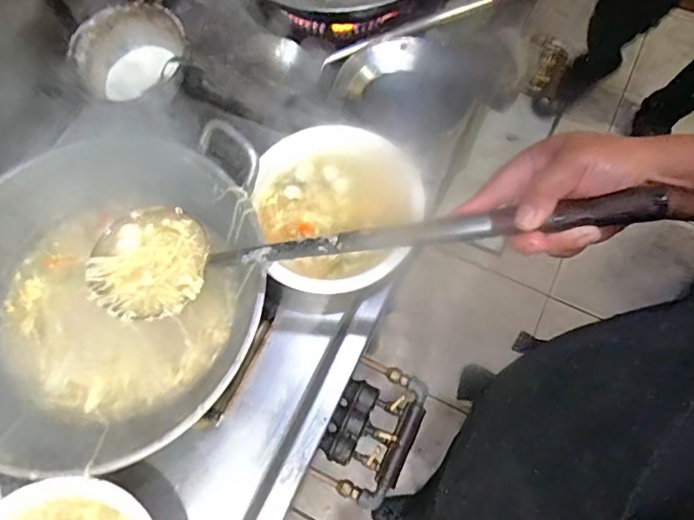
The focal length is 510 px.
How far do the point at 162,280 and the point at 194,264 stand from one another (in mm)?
37

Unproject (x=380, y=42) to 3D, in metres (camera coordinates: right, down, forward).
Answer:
(0.052, -0.338, 0.799)

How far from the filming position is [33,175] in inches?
25.51

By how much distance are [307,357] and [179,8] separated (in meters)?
0.534

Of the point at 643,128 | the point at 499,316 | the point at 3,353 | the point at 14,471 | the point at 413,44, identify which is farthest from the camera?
the point at 643,128

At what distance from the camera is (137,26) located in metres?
0.783

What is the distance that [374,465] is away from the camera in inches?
25.46

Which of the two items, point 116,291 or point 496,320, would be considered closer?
point 116,291

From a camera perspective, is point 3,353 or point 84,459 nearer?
point 84,459

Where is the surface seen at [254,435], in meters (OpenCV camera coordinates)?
(-0.117, 0.222, 0.645)

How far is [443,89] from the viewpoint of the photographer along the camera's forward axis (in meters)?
0.815

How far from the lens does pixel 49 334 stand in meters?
0.639

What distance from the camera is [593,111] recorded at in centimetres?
171.7

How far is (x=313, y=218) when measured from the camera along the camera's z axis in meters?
0.666

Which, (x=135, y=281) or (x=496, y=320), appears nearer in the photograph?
(x=135, y=281)

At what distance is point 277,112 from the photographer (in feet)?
2.525

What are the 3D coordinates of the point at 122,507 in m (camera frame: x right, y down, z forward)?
(-0.231, 0.254, 0.523)

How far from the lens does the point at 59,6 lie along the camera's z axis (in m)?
0.764

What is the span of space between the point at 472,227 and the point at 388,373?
0.342 m

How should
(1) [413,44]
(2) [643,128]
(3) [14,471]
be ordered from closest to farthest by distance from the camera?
(3) [14,471] < (1) [413,44] < (2) [643,128]

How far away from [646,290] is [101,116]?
4.470 ft

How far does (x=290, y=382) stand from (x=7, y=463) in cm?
31.5

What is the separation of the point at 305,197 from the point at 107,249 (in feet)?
0.852
